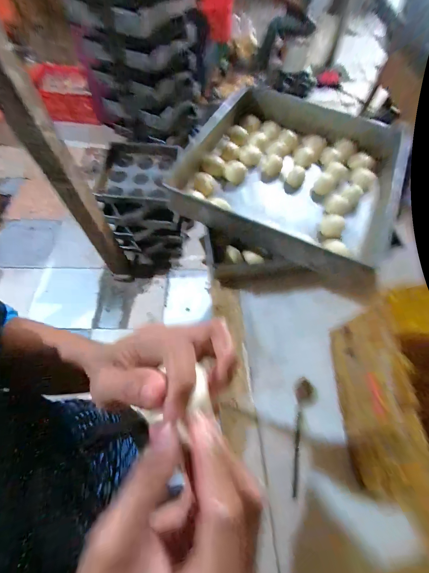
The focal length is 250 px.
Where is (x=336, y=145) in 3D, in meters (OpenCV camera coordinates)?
(0.310, -0.357, 0.622)

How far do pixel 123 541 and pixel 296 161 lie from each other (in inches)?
28.41

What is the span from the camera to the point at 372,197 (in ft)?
1.764

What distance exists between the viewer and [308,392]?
0.463 m

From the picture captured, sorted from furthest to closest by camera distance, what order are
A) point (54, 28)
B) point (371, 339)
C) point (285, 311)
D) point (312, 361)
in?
point (285, 311), point (312, 361), point (371, 339), point (54, 28)

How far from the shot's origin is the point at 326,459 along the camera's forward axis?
420 millimetres

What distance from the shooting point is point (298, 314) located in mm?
535

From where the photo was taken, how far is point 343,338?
448mm

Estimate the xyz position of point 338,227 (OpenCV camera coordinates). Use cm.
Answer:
(25.0, -11.8, 49.4)

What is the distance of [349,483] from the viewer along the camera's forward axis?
396 millimetres

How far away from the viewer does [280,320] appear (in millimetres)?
540

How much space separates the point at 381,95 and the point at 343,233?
196.4cm

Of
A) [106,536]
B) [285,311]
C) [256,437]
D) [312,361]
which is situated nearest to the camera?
[106,536]

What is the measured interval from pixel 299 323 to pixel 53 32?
1.740 ft

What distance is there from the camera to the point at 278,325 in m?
0.538

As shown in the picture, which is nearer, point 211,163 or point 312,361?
point 312,361

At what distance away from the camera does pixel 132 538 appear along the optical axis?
4.78 inches

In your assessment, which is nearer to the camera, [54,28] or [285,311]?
[54,28]

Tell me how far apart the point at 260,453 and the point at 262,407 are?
7.3 centimetres

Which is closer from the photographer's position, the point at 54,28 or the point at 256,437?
the point at 54,28

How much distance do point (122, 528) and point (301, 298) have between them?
0.492 metres

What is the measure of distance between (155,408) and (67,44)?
10.29 inches

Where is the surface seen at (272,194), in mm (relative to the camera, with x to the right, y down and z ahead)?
(131, -208, 558)
